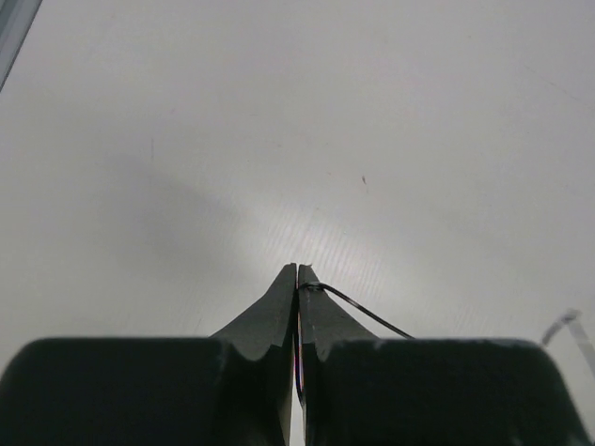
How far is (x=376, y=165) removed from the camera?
1.108 feet

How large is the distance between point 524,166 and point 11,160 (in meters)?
0.460

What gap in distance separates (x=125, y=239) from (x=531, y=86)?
41.0 cm

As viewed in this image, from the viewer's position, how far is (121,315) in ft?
0.991

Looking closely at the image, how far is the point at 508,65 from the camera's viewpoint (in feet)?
1.170

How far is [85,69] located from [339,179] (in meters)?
0.227

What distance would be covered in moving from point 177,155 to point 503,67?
12.63 inches

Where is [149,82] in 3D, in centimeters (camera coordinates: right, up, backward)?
(-12.3, 11.5, -29.8)

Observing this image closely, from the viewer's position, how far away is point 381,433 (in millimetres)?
28

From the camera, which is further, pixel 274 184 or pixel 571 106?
pixel 571 106

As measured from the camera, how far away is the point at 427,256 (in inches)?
13.85

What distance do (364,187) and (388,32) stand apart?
14.3 cm

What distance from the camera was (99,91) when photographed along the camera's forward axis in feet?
0.956

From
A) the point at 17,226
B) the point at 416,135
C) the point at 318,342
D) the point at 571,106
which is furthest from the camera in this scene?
the point at 571,106

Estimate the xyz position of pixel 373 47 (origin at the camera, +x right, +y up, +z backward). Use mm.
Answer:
(67, 159, -332)

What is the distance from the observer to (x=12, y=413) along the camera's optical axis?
0.029 meters

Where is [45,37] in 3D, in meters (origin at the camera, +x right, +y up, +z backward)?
(-0.198, 0.146, -0.284)

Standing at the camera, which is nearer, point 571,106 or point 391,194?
point 391,194

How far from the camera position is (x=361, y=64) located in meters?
0.330

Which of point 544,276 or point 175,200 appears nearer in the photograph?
point 175,200

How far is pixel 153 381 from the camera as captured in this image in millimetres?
30

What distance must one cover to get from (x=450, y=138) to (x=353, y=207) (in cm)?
11.7

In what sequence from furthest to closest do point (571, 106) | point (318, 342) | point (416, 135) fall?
1. point (571, 106)
2. point (416, 135)
3. point (318, 342)
